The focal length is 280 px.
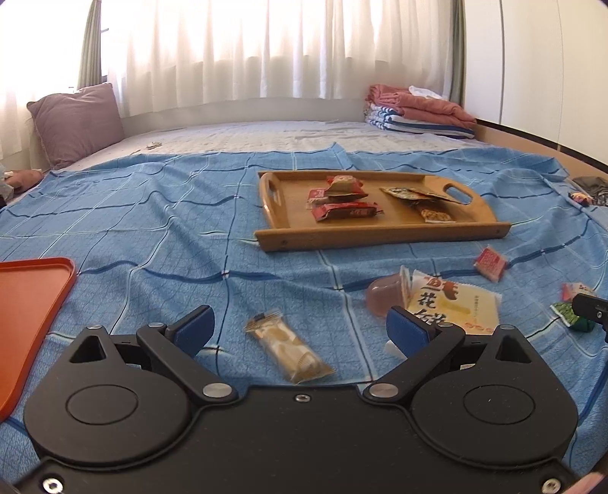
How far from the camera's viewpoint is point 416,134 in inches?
49.84

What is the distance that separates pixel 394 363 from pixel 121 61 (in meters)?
1.934

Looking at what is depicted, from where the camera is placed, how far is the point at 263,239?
30.6 centimetres

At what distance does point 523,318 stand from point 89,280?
461mm

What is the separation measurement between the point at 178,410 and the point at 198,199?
1.426 feet

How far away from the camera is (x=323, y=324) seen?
0.215m

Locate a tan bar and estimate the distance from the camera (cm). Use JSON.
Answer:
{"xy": [289, 352], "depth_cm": 17.9}

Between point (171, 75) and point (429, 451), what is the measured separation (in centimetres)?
180.3

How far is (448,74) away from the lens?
149.2 centimetres

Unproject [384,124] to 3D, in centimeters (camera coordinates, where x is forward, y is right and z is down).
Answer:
(135.2, 42.5, -60.2)

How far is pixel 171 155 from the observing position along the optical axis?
2.290ft

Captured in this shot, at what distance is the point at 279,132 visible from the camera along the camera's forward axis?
1172 mm

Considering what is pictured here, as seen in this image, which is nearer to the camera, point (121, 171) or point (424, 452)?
point (424, 452)

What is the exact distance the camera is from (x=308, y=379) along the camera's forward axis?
0.167 m

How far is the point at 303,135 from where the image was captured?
41.37 inches

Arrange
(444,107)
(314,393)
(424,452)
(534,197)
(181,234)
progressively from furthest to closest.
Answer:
1. (444,107)
2. (534,197)
3. (181,234)
4. (314,393)
5. (424,452)

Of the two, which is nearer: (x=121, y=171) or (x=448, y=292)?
(x=448, y=292)

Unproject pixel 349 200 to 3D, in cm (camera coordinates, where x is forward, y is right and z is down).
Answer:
(41.0, 6.7, -5.7)
